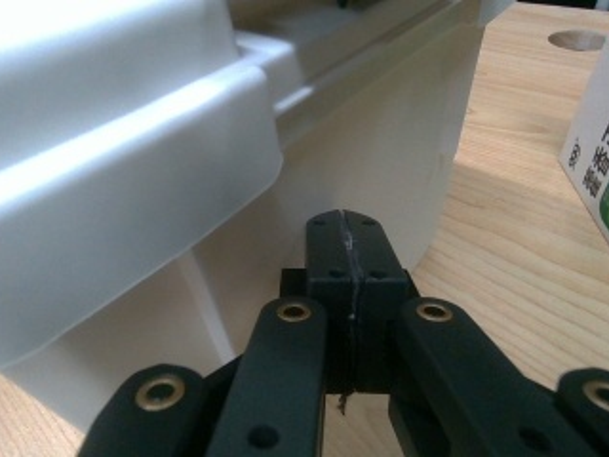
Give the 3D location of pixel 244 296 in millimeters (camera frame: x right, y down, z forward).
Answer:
(-13, 14, 89)

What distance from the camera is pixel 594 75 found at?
209 millimetres

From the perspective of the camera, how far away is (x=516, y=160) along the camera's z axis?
0.25 m

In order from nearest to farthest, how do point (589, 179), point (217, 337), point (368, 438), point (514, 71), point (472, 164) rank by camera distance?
point (217, 337)
point (368, 438)
point (589, 179)
point (472, 164)
point (514, 71)

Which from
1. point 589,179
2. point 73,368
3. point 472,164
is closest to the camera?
point 73,368

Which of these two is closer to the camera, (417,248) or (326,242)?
(326,242)

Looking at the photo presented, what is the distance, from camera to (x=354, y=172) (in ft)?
0.35

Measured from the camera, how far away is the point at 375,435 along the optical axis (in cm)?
14.7

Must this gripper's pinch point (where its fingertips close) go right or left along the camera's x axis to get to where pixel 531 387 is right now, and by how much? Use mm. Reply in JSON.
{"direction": "right", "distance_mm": 23}

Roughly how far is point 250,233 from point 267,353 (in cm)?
2.8

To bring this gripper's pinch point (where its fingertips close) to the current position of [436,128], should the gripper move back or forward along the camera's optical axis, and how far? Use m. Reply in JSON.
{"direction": "forward", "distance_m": 0.048}

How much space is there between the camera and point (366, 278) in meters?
0.08

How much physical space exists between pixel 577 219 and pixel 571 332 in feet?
0.23

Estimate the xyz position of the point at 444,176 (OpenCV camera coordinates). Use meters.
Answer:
(0.064, -0.024, 0.191)

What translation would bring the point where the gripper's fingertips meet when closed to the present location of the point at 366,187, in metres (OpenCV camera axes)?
(0.011, -0.018, 0.008)

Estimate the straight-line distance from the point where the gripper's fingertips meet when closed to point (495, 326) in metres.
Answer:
0.10

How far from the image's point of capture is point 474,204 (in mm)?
229

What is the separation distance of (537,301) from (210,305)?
0.16 meters

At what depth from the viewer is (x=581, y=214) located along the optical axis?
0.22 m

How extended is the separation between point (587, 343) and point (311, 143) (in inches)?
5.95

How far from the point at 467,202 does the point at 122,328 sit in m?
0.20

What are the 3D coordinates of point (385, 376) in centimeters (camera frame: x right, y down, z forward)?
(1.6, 2.8, 8.0)

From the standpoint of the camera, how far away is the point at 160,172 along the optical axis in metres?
0.06

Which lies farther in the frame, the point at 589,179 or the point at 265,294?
the point at 589,179

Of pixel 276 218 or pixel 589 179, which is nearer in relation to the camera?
pixel 276 218

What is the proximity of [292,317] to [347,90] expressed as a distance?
47mm

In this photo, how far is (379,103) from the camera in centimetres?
10.0
